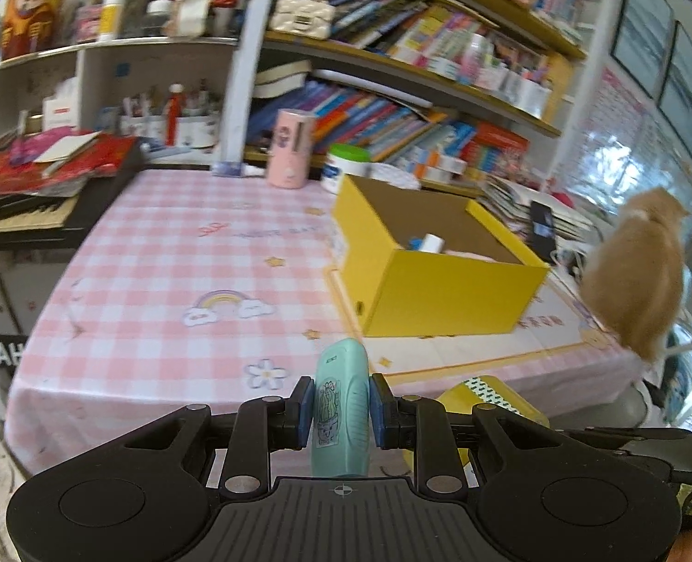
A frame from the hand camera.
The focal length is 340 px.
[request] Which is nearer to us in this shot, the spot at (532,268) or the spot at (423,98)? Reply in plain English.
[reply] Should be the spot at (532,268).
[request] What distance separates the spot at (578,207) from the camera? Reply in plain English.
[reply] 51.1 inches.
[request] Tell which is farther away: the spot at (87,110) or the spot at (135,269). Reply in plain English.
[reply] I'd go with the spot at (87,110).
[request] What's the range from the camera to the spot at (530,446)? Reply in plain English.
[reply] 2.9 inches.
